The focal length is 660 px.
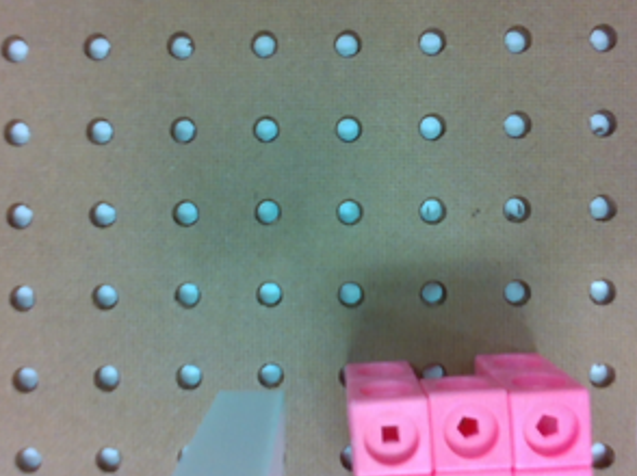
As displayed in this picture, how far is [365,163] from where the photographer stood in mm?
201

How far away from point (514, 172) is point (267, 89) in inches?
3.09

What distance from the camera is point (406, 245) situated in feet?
0.663

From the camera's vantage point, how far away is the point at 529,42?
200 millimetres

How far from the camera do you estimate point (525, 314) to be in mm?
202

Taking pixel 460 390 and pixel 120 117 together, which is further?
pixel 120 117

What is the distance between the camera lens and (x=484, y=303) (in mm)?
202

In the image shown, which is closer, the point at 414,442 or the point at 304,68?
the point at 414,442

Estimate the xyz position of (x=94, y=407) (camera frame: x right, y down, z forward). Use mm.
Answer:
(-69, 52, 206)

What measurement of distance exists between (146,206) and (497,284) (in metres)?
0.109

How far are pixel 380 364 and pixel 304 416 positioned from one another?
29mm

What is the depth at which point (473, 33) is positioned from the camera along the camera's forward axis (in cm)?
20.0

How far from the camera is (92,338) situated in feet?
0.672

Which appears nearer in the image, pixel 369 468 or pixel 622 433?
pixel 369 468

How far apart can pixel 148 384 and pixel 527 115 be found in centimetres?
14.1

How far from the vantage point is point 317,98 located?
0.201 meters

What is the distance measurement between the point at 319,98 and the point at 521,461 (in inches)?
4.54

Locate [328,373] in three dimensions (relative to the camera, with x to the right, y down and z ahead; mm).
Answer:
(3, 42, 204)

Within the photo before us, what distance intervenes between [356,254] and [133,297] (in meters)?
0.070

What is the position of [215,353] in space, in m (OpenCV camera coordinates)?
(-0.032, 0.036, 0.204)

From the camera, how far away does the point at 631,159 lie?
0.657ft
